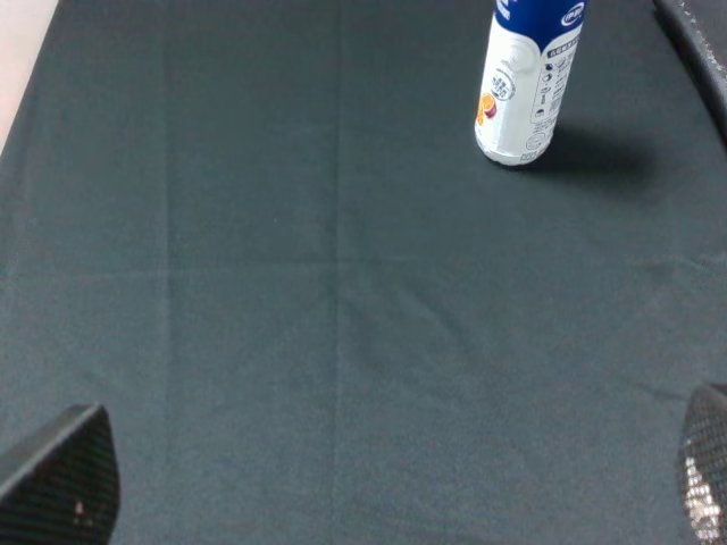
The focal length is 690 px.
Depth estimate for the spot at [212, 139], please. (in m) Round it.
About 0.47 m.
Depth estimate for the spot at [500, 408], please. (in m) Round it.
About 0.36 m.
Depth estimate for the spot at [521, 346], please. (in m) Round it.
About 0.38 m.
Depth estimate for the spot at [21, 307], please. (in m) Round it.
About 0.40 m.
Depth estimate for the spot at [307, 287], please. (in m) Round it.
About 0.41 m.
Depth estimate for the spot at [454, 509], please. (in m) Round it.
About 0.34 m.
